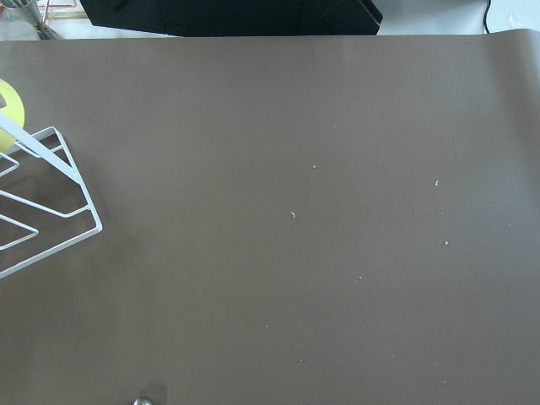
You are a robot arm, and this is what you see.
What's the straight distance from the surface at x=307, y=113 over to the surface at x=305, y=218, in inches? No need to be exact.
Approximately 5 in

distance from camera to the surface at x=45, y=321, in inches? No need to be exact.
Approximately 16 in

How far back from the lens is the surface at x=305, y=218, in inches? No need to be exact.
Approximately 18 in

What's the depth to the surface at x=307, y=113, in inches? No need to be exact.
Approximately 19 in

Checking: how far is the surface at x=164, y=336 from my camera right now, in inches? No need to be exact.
Approximately 16 in

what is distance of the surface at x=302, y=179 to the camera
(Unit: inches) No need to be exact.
Approximately 18 in

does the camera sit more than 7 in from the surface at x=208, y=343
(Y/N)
Y

